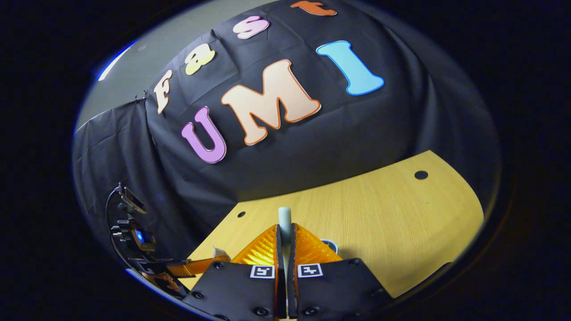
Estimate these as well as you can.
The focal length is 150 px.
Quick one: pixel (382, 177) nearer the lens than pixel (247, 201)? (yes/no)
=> Yes
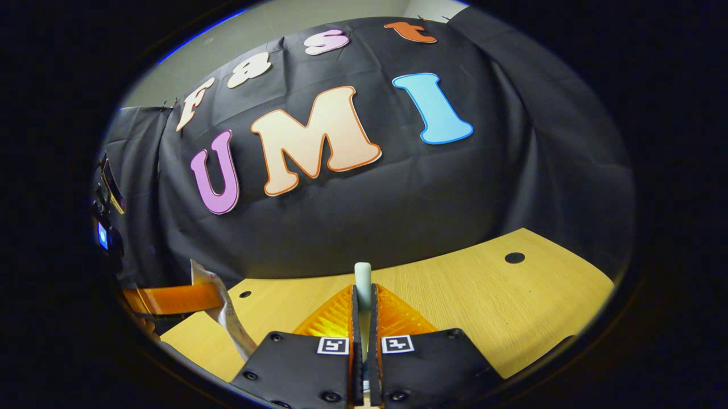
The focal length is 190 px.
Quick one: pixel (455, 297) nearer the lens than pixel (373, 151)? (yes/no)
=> Yes
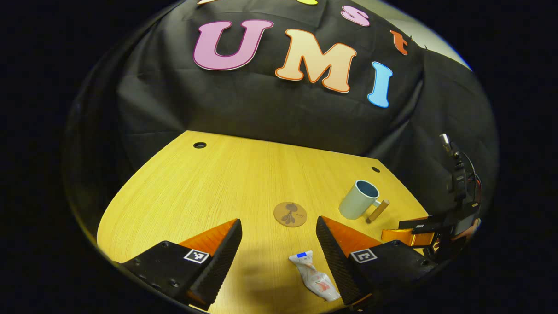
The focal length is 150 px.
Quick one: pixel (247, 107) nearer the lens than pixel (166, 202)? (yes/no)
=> No
